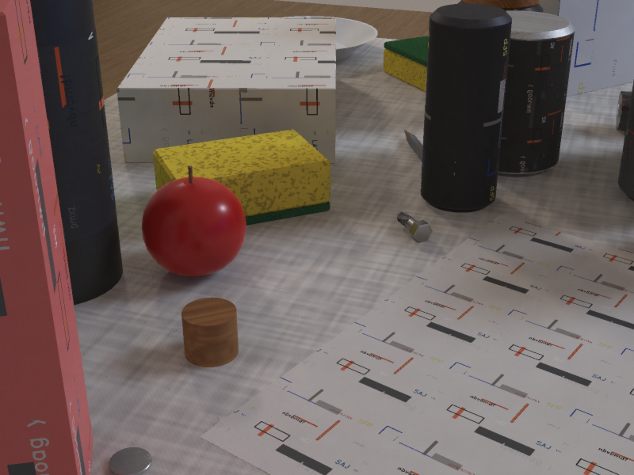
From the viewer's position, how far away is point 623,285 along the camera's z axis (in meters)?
0.54

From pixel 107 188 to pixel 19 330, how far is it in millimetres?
212

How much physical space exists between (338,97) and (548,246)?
333 mm

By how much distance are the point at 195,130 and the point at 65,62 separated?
23.8 centimetres

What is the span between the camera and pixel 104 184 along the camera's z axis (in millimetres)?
516

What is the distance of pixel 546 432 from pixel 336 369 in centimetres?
10.8

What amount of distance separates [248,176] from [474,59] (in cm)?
16.3

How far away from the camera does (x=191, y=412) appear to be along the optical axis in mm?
436

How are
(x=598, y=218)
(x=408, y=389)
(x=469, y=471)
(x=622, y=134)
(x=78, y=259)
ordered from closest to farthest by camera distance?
1. (x=469, y=471)
2. (x=408, y=389)
3. (x=78, y=259)
4. (x=598, y=218)
5. (x=622, y=134)

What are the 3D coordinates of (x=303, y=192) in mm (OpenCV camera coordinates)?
(-9, -30, 623)

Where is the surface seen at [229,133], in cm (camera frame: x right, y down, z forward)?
(-6.7, -8.0, 70.4)

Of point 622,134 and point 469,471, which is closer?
point 469,471

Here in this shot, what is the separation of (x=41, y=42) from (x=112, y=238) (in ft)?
0.41

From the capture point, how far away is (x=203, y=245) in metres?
0.52

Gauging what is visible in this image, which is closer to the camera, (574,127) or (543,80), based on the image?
(543,80)

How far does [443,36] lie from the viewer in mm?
583

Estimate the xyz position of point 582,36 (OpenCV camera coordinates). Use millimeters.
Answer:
(243, -184, 840)

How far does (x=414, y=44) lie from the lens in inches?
35.92

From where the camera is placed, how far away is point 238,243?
0.54 m

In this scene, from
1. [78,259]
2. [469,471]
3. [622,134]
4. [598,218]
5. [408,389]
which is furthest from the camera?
[622,134]

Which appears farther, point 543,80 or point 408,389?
point 543,80

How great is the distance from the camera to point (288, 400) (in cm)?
44.4

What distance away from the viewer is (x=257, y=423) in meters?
0.43
